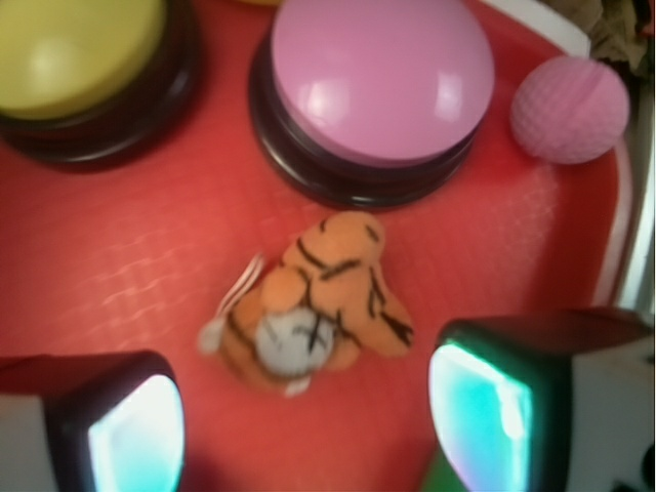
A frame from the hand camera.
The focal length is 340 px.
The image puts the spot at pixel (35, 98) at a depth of 9.2 cm.
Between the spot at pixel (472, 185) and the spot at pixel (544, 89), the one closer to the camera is the spot at pixel (544, 89).
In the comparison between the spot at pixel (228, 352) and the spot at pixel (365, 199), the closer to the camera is the spot at pixel (228, 352).
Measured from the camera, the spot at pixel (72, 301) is 11.6 cm away.
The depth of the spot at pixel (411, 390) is 12.3 cm.
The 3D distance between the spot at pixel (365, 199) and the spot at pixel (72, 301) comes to 11.1 cm.
